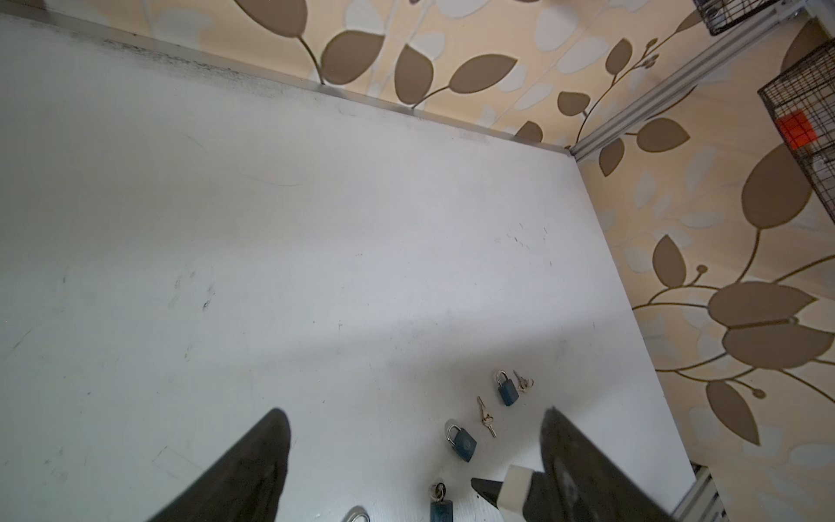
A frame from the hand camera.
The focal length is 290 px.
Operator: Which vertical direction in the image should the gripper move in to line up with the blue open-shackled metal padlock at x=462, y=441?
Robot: down
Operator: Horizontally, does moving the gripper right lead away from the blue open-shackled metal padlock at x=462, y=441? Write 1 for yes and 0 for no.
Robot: 0
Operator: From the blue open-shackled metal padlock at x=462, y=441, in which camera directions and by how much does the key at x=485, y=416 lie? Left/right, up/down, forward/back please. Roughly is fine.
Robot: right by 4 cm, then up by 1 cm, then forward by 4 cm
